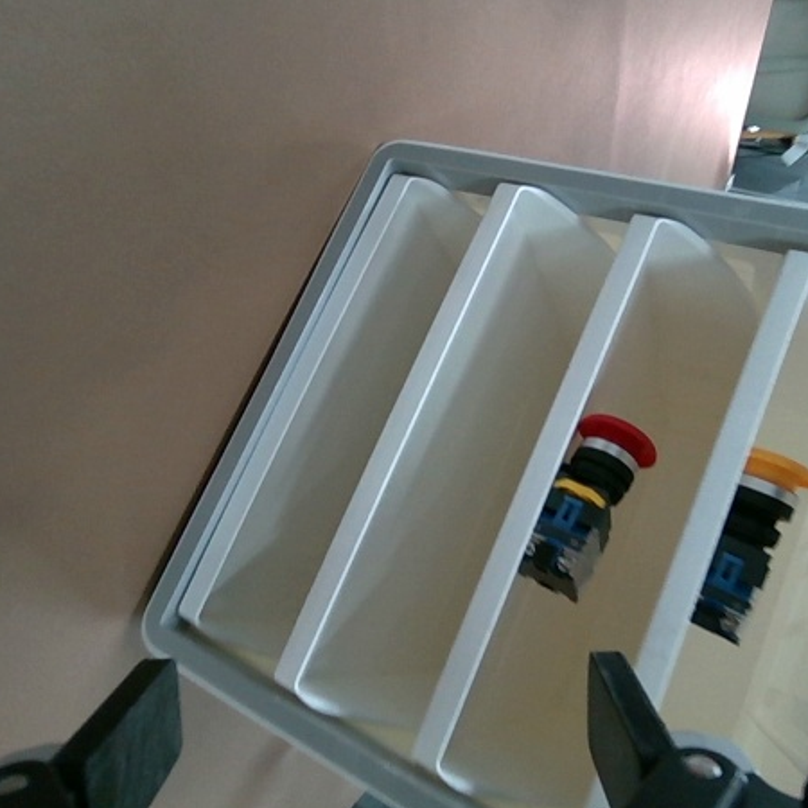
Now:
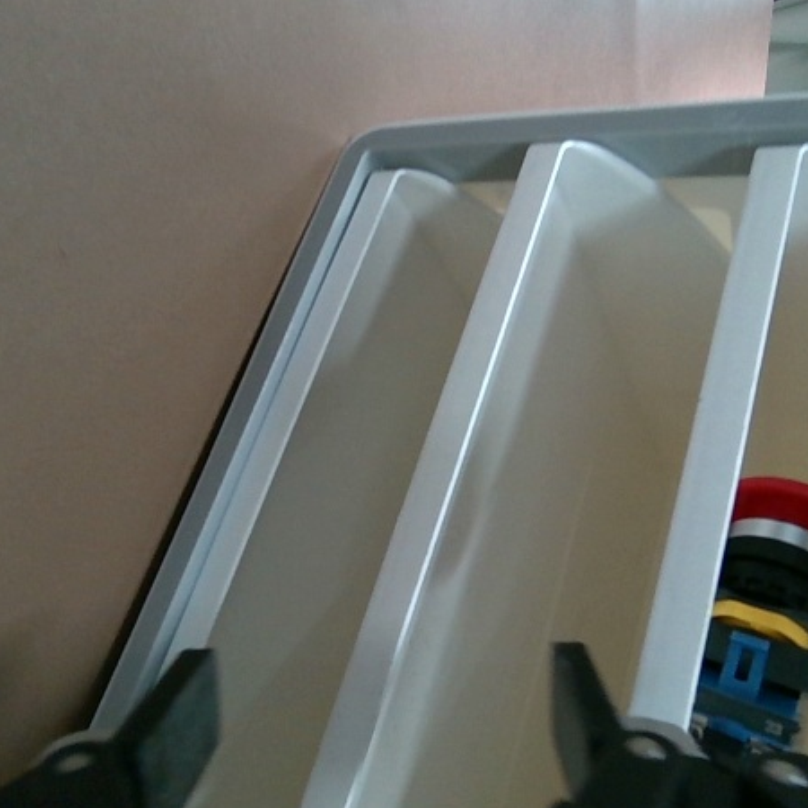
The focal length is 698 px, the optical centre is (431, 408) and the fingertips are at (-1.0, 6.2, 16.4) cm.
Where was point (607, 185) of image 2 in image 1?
[548, 214]
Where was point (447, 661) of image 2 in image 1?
[409, 505]
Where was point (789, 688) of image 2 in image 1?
[587, 525]
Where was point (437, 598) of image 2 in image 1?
[406, 466]
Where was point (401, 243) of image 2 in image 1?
[408, 226]
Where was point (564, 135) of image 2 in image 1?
[524, 179]
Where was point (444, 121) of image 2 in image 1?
[447, 148]
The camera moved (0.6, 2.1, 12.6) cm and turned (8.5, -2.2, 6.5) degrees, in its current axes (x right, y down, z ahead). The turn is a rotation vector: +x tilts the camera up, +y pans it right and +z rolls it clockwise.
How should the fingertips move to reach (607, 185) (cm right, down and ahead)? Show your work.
Same point in image 1: (548, 214)
Lens distortion: small
Corrected for the turn = (548, 214) rotated by (-8.5, 2.2, -6.5) degrees = (555, 308)
Disparity in y = 308 - 185 = 123 px
Pixels from centre = 308 - 408 = -100 px
Depth = (focal length · move down - pixels from centre · move ahead) / disparity = (698 · 2.1 - (-100) · 12.6) / 123 = (1465.8 - (-1260)) / 123 = 2725.8 / 123 = 22.2 cm
Right of the camera = (x - centre x) · depth / focal length = (607 - 431) · 22.2 / 698 = 5.6 cm
Down from the camera = (y - centre y) · depth / focal length = (185 - 408) · 22.2 / 698 = -7.1 cm
Offset = (right, down, depth) - fingertips = (5.6, -7.1, 22.2) - (-1.0, 6.2, 16.4) = (6.6, -13.3, 5.8) cm
Between the fingers? no
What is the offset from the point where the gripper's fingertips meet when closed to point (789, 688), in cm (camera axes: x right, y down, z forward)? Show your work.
Same point in image 1: (587, 525)
Lens distortion: small
Corrected for the turn = (587, 525) rotated by (-8.5, 2.2, -6.5) degrees = (640, 615)
Disparity in x = 640 - 789 = -149 px
Pixels from centre = 640 - 431 = 209 px
Depth = (focal length · move right - pixels from centre · move ahead) / disparity = (698 · 0.6 - 209 · 12.6) / (-149) = (418.8 - 2633.4) / (-149) = -2214.6 / (-149) = 14.9 cm
Right of the camera = (x - centre x) · depth / focal length = (789 - 431) · 14.9 / 698 = 7.6 cm
Down from the camera = (y - centre y) · depth / focal length = (688 - 408) · 14.9 / 698 = 6.0 cm
Offset = (right, down, depth) - fingertips = (7.6, 6.0, 14.9) - (-1.0, 6.2, 16.4) = (8.6, -0.2, -1.5) cm
Between the fingers? no
